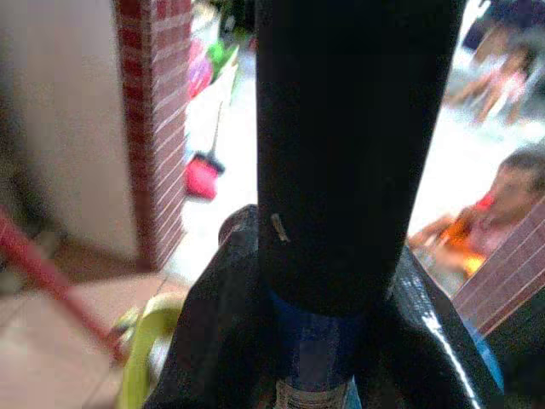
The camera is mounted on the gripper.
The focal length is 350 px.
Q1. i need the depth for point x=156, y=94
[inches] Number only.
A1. 26.0

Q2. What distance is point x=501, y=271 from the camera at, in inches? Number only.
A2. 32.4

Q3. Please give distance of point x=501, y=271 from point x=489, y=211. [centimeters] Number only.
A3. 21.0

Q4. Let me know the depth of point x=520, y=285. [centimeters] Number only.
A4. 74.3

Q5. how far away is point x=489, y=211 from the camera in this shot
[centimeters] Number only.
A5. 96.8

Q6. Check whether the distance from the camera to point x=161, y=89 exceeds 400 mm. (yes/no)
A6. yes

